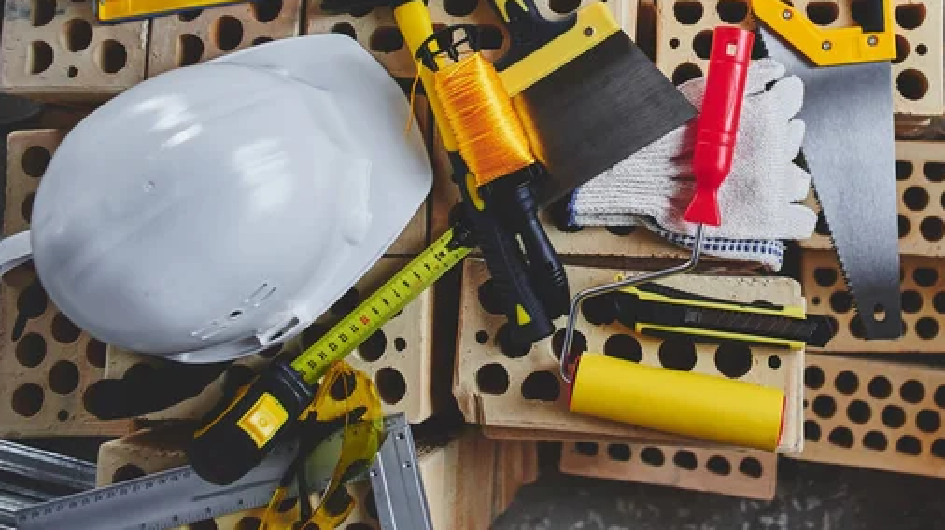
Find the depth of the brick with holes @ (535, 370). Answer in a sentence.
The camera sees the brick with holes @ (535, 370) at a depth of 915 mm.
Tell me how far into the scene the yellow paint roller @ (669, 385) sits, measured from the camera. Answer in a sentence.
The yellow paint roller @ (669, 385) appears at a camera distance of 875 mm.
How far does the camera sit from the work glove @ (740, 195)? Answer in a sentence.
From the lens, the work glove @ (740, 195) is about 901 mm away.
Give me the range from the camera to the surface at (352, 400). Answer in a sentence.
The estimated depth of the surface at (352, 400) from the camera is 901 mm.
If I drew a straight line from the brick with holes @ (535, 370) to the work glove @ (740, 195), how long would it be? Answer in a sentence.
A string stretched from the brick with holes @ (535, 370) to the work glove @ (740, 195) would measure 187 mm.
Camera distance of the surface at (21, 310)? Answer in a sentence.
The z-distance from the camera to the surface at (21, 310) is 979 mm.
